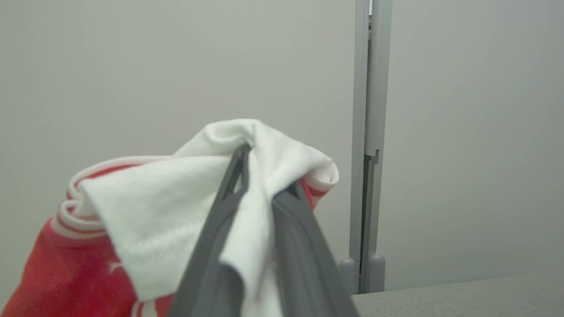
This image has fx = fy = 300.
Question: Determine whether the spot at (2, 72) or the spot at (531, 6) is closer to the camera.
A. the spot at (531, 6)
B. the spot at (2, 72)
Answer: B

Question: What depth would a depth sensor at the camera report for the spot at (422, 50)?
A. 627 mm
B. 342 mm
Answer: A

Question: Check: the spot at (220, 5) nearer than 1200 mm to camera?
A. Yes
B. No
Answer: A

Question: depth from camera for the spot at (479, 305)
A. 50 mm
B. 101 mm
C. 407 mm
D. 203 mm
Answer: C

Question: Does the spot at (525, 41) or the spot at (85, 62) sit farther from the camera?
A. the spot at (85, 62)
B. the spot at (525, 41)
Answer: B

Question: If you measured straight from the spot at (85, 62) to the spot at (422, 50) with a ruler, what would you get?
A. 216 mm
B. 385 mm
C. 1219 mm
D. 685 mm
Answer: D

